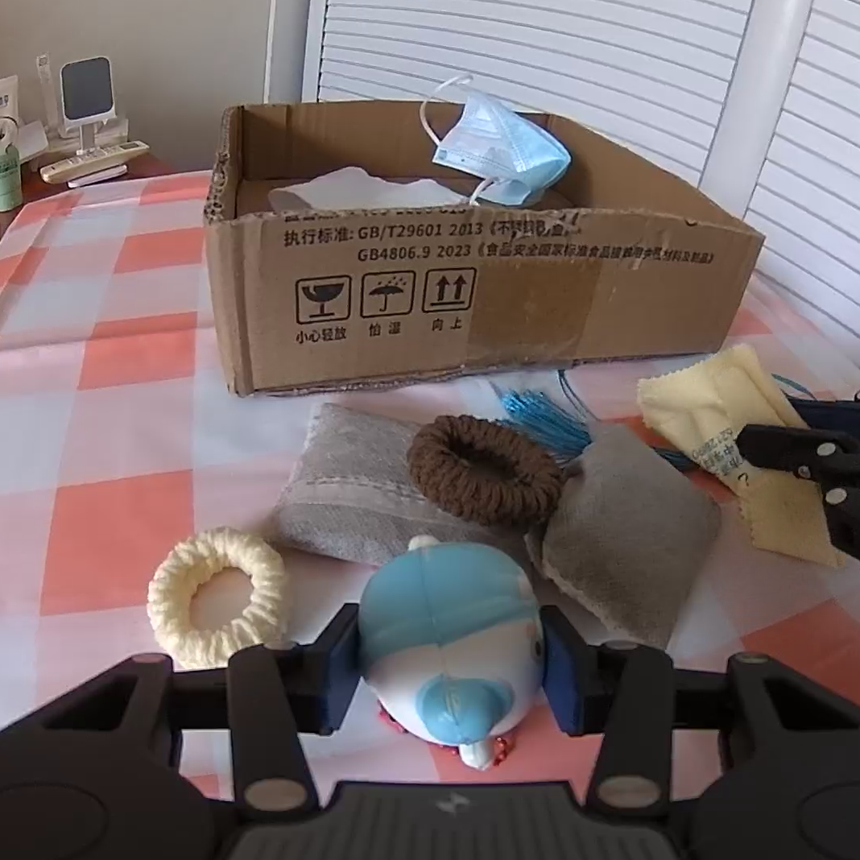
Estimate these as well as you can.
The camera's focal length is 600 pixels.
Sliding the open cardboard box near (460, 282) over to the grey towel near (347, 491) would move it in the image in this vertical direction: down.
direction to move the cream scrunchie near (218, 596) to reach the blue tassel, left or right: right
The answer for where the grey pouch is vertically in the image relative to the blue face mask is down.
The cream scrunchie near (218, 596), compared to the grey pouch, appears on the left side in the image.
Horizontal move in the image needed to bring the brown scrunchie near (488, 467) to the cream scrunchie near (218, 596): left.
Carrying the blue tassel to the grey towel near (347, 491) means a horizontal move to the left in the frame.
